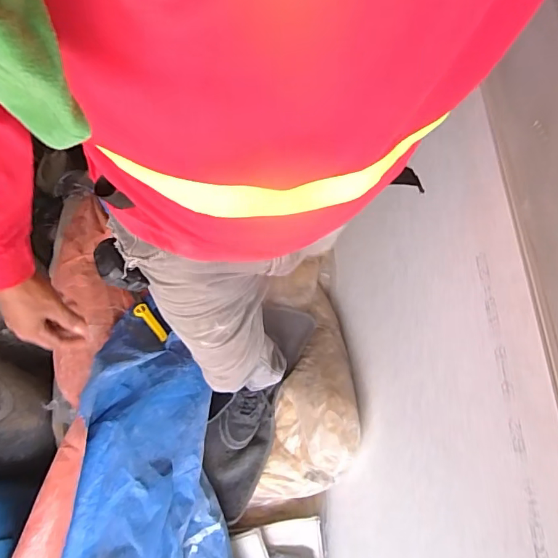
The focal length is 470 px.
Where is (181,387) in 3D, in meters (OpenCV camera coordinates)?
(-0.216, 0.240, 1.036)

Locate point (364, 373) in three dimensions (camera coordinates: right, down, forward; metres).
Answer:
(0.213, 0.235, 1.157)

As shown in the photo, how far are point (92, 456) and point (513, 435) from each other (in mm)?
848

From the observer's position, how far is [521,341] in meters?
0.516

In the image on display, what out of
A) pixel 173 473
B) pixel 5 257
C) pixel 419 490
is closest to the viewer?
pixel 5 257

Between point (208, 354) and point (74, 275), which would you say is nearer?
point (208, 354)

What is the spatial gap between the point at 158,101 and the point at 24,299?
0.379 m

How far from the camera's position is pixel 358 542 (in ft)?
3.635

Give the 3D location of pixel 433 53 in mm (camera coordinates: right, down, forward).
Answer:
(71, -104, 215)

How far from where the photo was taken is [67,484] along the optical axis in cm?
100.9

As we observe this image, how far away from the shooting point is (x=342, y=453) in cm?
106.0

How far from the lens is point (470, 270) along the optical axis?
0.655 m

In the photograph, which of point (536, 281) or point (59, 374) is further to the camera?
point (59, 374)

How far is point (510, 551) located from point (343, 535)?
0.744 m

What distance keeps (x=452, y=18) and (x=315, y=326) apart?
1138 mm

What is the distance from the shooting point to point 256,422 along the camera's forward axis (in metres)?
1.234

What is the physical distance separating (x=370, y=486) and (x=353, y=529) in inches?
5.90

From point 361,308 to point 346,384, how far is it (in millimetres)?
199

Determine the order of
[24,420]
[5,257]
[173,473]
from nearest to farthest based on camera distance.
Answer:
[5,257] < [173,473] < [24,420]

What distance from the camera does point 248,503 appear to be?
1196 millimetres

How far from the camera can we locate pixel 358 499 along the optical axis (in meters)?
1.154

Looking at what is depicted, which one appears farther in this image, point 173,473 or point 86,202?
point 86,202

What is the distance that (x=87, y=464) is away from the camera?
101.2 centimetres
